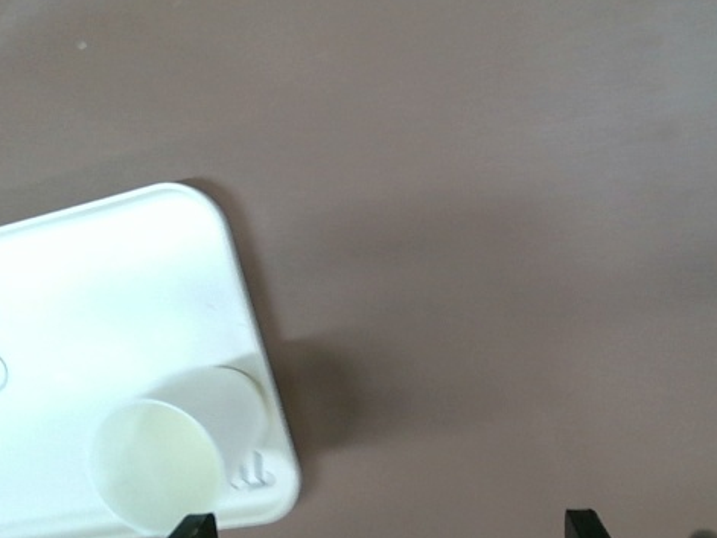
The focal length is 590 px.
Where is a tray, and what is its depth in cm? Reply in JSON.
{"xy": [72, 310], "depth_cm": 36.7}
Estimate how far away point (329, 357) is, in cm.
35.5
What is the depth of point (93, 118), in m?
0.343
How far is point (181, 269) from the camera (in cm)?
35.0
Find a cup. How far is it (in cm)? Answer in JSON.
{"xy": [154, 459], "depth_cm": 34.8}
